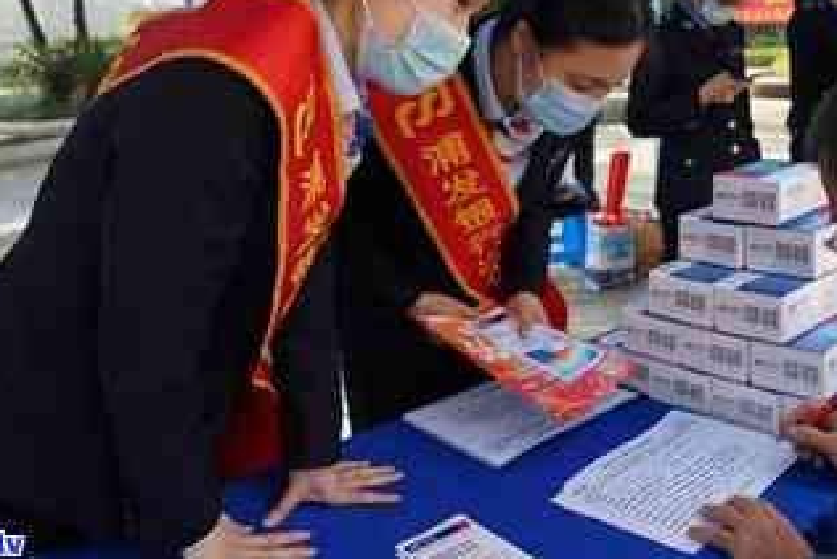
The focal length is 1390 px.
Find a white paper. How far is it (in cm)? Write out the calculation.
Position in the image: (676, 478)
Edge pixels: (554, 502), (790, 449)
Size in pixels = √((790 − 554)² + (502 − 449)²) = 242 px
Actual size ≈ 25.7 cm
Depth = focal length × actual size / size in pixels = 1390 × 25.7 / 242 = 147.6 cm
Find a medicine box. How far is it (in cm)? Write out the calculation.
Position in the image: (711, 239)
Edge pixels: (679, 226), (745, 253)
Size in pixels = √((745 − 679)² + (253 − 226)²) = 71 px
Actual size ≈ 8.7 cm
Depth = focal length × actual size / size in pixels = 1390 × 8.7 / 71 = 170.3 cm
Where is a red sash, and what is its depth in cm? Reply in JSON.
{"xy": [303, 157], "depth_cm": 130.9}
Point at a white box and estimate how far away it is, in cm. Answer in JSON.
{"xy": [785, 303], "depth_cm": 156.2}
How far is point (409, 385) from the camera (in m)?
1.825
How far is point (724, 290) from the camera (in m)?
1.609
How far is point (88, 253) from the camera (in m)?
1.249
